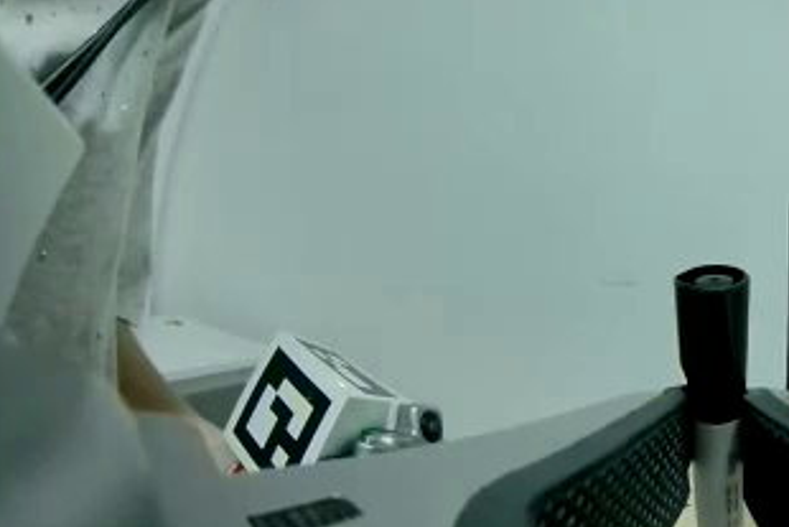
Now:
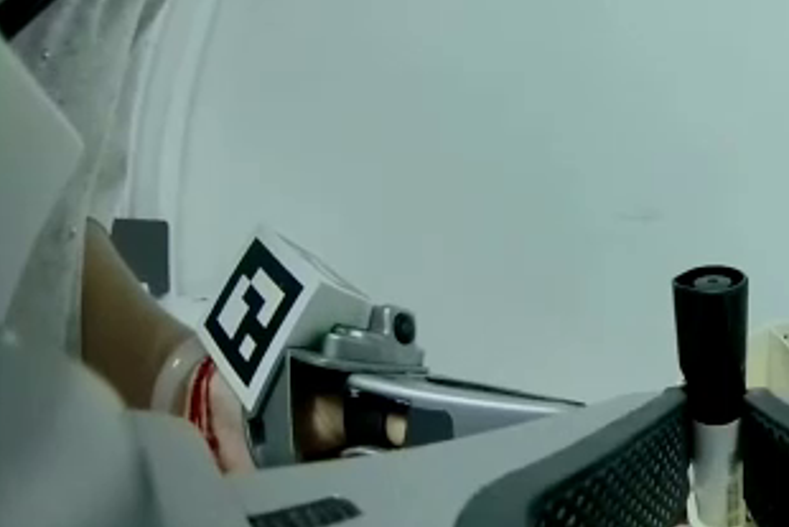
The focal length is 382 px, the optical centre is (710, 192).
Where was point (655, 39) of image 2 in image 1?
[653, 112]
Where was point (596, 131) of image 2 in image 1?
[593, 202]
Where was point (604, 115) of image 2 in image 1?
[601, 187]
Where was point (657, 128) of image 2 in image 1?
[653, 200]
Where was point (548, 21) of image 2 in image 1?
[549, 91]
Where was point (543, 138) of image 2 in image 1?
[540, 207]
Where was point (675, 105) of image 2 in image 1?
[671, 178]
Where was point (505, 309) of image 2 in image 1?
[497, 373]
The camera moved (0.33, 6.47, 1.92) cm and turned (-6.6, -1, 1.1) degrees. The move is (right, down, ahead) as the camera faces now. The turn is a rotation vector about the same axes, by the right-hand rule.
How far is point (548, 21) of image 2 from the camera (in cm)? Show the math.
Same point in image 1: (549, 91)
Lens distortion: too large to triangulate
Depth by eye ≈ 78.3 cm
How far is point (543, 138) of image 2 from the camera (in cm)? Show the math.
Same point in image 1: (540, 207)
Lens distortion: too large to triangulate
Depth by eye ≈ 79.9 cm
